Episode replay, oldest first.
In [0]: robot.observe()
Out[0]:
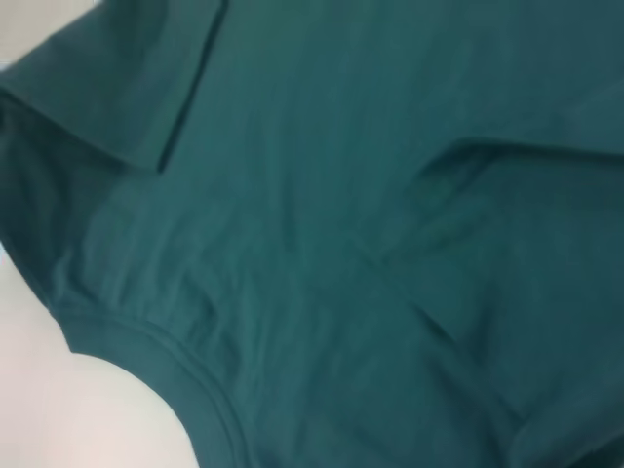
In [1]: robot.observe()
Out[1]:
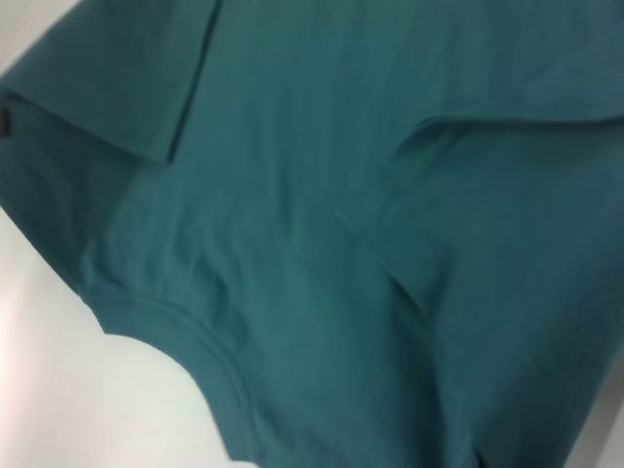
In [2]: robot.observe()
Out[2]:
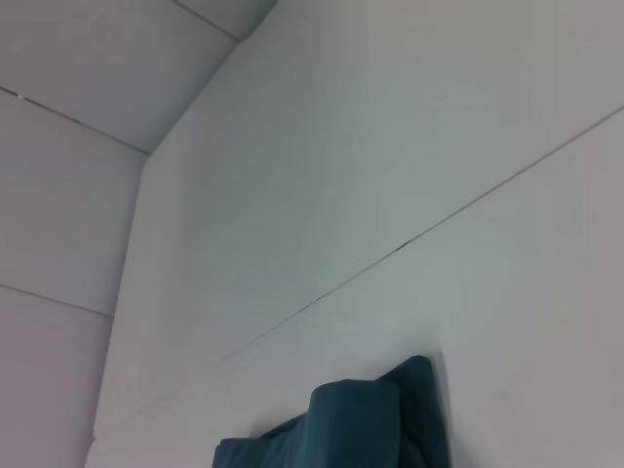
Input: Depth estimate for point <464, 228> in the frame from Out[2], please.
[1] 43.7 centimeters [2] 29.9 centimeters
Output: 1
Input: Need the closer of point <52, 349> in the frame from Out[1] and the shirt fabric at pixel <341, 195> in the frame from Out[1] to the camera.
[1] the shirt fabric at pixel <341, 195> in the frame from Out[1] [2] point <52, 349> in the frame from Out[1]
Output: 1
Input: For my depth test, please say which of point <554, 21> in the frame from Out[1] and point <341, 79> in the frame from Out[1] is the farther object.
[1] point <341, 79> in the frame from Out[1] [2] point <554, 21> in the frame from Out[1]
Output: 1
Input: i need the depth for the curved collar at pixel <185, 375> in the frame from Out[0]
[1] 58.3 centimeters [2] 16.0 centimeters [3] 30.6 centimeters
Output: 3
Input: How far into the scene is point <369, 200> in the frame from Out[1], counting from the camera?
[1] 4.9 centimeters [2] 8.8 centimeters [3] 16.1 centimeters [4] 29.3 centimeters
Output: 4
